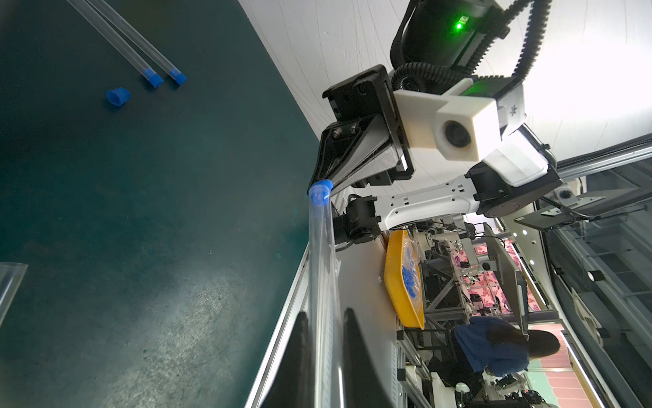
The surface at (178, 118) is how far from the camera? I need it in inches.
That's 13.4 in.
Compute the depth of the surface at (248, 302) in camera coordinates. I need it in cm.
Roughly 34.4 cm from the viewpoint.
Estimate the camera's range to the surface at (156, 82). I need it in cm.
That's 32.0 cm.
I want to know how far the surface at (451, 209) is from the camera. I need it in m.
I'd say 0.473 m.
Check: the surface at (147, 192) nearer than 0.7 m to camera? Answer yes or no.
Yes.
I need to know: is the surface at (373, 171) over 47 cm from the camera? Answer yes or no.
No.
